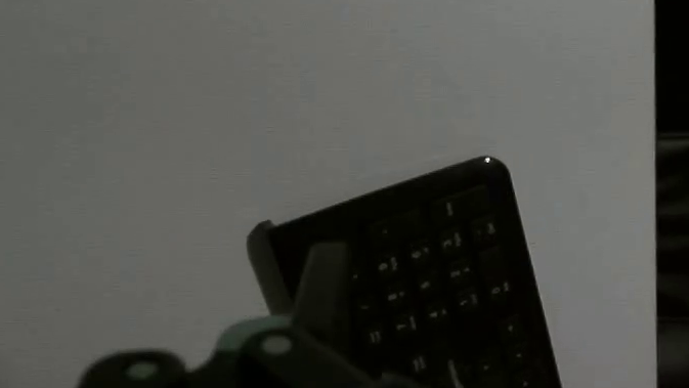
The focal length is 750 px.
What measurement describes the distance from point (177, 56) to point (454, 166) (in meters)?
0.161

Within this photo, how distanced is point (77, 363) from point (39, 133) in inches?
5.17

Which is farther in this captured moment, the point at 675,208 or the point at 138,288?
the point at 675,208

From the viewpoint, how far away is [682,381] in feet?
2.383

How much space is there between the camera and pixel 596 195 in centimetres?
44.2

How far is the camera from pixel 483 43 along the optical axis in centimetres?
41.4

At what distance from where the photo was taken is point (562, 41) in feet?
1.371

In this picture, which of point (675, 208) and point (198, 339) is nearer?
point (198, 339)

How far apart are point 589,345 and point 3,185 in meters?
0.353

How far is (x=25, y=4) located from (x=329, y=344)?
325 millimetres

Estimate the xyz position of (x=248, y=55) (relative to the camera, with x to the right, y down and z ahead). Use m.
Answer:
(-0.050, -0.073, 0.403)

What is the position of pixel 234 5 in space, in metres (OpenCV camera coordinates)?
(-0.056, -0.098, 0.396)

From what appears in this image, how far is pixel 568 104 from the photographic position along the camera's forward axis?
0.428 metres

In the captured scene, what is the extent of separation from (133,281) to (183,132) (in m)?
0.089

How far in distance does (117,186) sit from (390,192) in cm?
14.8

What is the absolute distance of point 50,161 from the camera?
1.337ft

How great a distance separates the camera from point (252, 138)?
0.415 metres

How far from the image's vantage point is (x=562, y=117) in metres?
0.429

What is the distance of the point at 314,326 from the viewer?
12.6 cm

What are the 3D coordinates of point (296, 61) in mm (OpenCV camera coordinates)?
(-25, -71, 406)

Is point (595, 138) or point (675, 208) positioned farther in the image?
point (675, 208)
